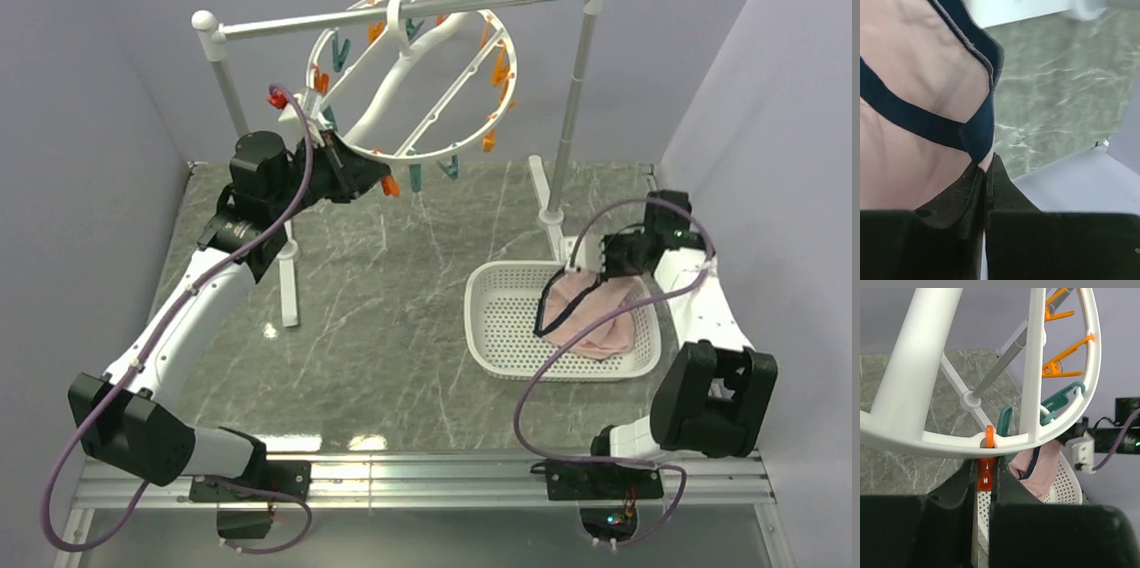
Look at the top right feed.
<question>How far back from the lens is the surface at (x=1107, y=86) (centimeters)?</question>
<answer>43.2cm.</answer>
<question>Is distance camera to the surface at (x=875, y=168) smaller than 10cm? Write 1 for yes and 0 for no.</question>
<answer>0</answer>
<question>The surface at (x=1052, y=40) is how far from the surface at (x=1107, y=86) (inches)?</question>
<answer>6.2in.</answer>
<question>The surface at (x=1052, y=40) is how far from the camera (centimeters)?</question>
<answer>31.7cm.</answer>
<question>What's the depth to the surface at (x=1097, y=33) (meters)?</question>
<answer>0.355m.</answer>
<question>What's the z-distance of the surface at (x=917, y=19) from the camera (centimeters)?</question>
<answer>19.4cm.</answer>
